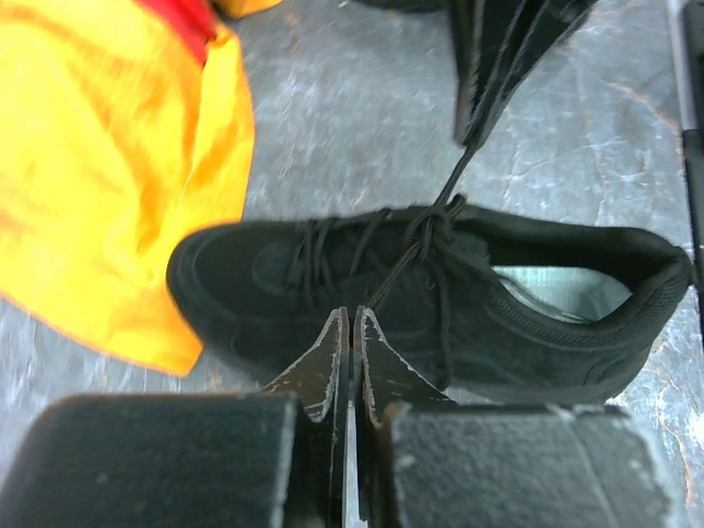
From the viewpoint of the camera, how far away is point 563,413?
3.3cm

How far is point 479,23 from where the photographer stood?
0.156m

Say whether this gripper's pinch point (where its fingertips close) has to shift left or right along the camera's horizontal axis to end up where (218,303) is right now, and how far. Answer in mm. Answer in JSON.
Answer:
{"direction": "left", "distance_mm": 74}

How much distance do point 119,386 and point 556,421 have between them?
29.8 cm

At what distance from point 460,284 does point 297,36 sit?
0.332 m

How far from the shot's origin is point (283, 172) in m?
0.342

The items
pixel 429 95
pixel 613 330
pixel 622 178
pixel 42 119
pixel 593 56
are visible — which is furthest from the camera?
pixel 593 56

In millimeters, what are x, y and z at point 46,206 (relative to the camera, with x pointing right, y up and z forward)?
(-203, 39, 279)

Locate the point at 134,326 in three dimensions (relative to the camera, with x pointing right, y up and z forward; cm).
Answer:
(-14.4, -3.9, 27.6)

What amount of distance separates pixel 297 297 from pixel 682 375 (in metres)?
0.256

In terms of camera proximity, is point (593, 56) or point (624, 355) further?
point (593, 56)

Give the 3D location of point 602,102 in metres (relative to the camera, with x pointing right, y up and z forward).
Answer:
(0.218, 0.145, 0.381)

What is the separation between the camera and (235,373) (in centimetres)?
27.5

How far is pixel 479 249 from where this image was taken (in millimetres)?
207

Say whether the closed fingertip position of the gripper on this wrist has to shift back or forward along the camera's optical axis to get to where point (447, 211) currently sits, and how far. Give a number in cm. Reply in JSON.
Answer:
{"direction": "forward", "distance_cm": 4.6}

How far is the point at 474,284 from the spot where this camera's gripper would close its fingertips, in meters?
0.069

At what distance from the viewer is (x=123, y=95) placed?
28.2cm

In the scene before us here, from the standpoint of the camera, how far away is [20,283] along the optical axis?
0.938 ft

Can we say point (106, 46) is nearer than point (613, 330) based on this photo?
No

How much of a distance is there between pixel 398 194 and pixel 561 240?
142mm

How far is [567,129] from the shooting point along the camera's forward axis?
36.7 centimetres

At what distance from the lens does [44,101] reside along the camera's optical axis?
257mm

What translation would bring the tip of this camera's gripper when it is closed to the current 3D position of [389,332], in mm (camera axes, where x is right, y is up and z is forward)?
(17, -14, 62)

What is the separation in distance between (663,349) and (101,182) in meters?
0.387

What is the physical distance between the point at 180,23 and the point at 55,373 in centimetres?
26.1

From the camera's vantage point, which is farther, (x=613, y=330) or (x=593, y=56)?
(x=593, y=56)

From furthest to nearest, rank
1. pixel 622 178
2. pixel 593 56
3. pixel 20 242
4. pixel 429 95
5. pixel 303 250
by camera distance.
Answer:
pixel 593 56
pixel 429 95
pixel 622 178
pixel 20 242
pixel 303 250
